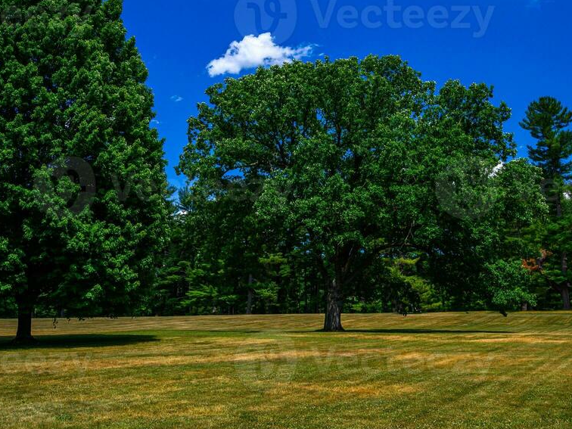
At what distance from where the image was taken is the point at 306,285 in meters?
38.2

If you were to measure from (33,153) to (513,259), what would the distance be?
2359 cm

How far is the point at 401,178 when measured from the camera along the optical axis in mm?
27420

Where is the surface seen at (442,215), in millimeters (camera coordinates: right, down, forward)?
(7671, 38, 27499)

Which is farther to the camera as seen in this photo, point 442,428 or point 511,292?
point 511,292

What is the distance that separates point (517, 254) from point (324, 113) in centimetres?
1472

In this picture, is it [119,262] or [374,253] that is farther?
[374,253]

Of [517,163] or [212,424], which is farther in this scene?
[517,163]

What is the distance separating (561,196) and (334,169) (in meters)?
39.6

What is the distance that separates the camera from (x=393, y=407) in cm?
932

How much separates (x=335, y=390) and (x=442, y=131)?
20.4 meters

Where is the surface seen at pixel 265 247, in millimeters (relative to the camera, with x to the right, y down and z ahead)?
(-1073, 1757, 31073)

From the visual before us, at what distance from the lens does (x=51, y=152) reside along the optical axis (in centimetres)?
2022

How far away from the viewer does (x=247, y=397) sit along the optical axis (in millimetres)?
10406

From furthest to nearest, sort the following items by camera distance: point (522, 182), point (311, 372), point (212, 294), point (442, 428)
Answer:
point (212, 294), point (522, 182), point (311, 372), point (442, 428)

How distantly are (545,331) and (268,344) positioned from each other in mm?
15028

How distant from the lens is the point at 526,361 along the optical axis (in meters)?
15.4

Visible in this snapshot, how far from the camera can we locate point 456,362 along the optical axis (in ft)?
49.7

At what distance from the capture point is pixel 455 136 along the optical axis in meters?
28.1

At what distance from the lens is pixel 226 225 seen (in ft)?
99.8

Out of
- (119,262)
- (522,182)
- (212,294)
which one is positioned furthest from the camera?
(212,294)

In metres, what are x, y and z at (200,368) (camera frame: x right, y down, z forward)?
(-2.13, 3.86, 14.57)

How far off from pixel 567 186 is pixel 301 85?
37.1m
